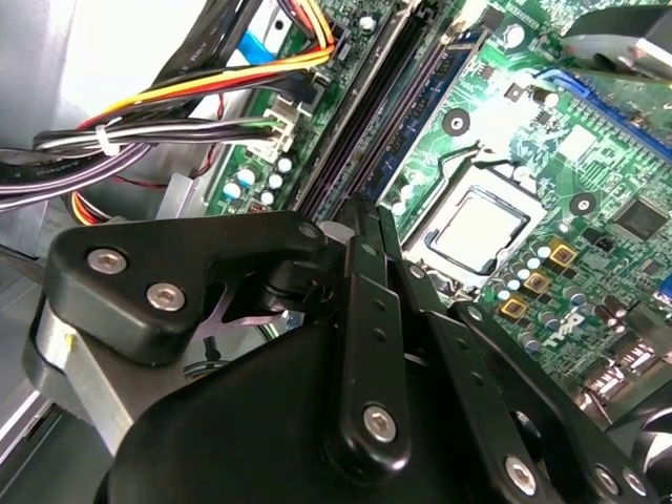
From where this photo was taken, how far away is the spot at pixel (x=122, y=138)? 13.2 cm
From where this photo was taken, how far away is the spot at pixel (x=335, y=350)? 8.4 cm
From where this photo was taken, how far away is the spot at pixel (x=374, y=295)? 9.9 cm
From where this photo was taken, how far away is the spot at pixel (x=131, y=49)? 18.7 cm
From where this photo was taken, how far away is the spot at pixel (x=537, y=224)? 19.6 cm
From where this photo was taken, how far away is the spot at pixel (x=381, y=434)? 6.3 cm
